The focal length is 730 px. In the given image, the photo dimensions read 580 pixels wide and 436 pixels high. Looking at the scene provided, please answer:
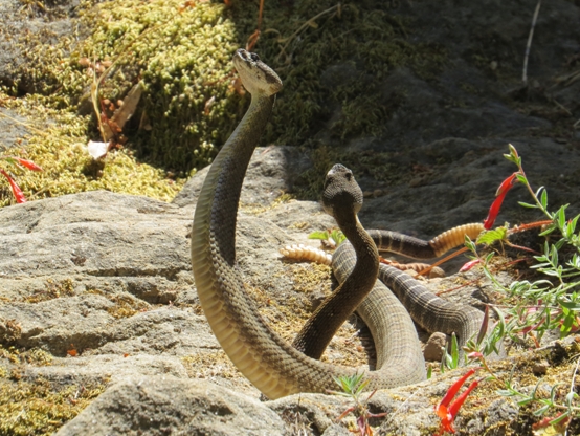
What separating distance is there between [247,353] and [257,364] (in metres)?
0.06

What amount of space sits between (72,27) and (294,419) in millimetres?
6365

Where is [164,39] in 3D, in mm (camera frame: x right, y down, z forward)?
(-1296, -1850, 7505)

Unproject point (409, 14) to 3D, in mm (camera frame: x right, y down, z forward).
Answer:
(1336, -2270, 8085)

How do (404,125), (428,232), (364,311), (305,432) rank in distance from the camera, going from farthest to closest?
(404,125)
(428,232)
(364,311)
(305,432)

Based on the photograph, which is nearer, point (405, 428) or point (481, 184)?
point (405, 428)

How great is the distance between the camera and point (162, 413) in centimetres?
221

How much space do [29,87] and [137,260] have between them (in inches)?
146

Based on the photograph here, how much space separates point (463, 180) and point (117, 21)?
13.4 feet

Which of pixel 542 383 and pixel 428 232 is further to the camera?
pixel 428 232

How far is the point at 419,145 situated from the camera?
22.3ft

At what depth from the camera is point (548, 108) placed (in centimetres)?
737

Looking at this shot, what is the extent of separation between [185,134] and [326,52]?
171 cm

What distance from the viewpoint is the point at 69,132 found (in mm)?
6844

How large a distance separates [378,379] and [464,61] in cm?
520

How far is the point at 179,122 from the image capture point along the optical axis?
7.15 meters

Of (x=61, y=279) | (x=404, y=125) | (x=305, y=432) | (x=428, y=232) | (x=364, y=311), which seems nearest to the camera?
(x=305, y=432)

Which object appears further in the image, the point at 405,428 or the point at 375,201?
the point at 375,201

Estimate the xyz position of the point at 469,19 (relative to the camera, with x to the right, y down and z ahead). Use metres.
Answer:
(2.02, -2.23, 8.17)

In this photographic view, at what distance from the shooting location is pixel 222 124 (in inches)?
276

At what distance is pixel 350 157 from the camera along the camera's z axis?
261 inches

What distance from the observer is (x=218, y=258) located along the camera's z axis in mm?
3400

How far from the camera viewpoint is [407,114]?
7010 millimetres
